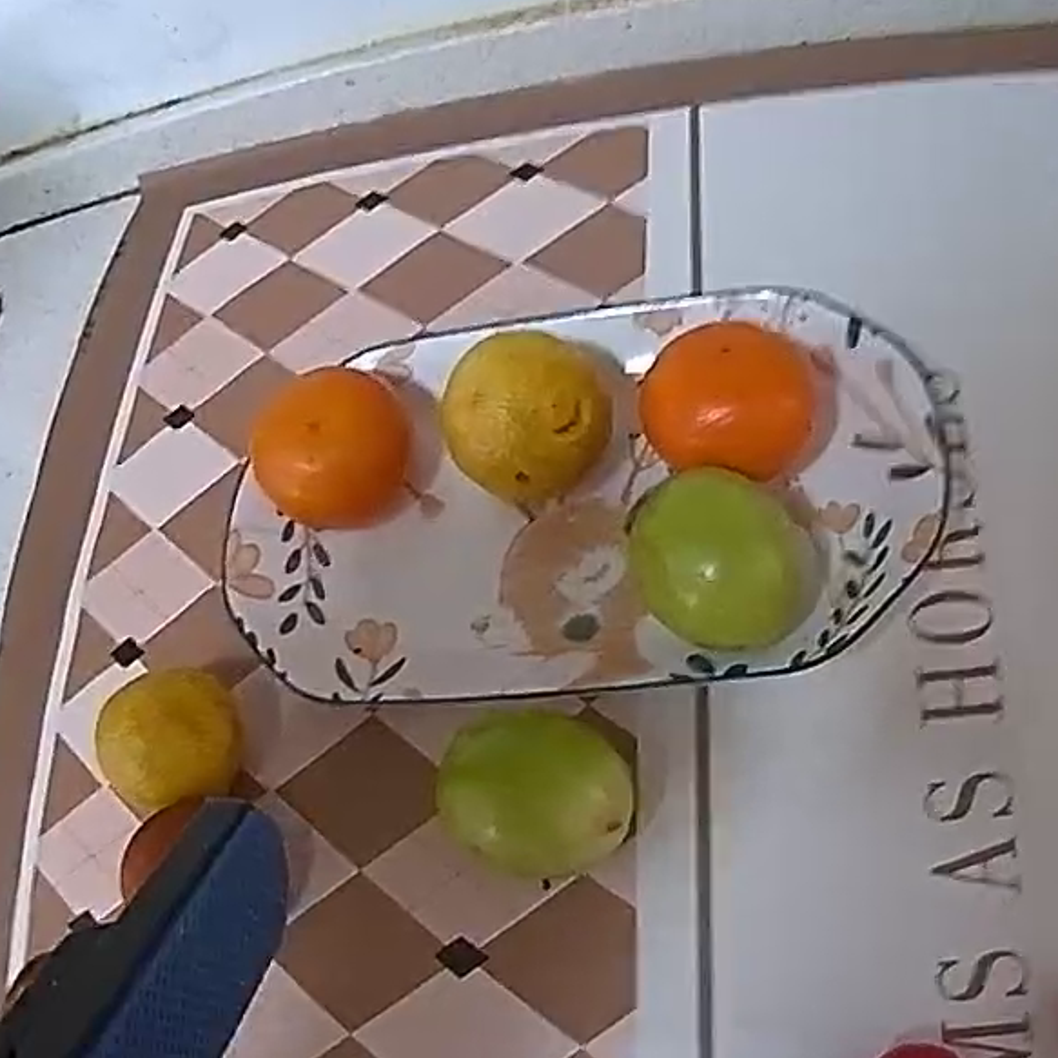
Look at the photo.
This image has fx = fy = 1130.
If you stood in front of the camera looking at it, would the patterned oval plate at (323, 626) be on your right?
yes
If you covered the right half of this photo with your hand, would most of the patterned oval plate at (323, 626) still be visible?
yes
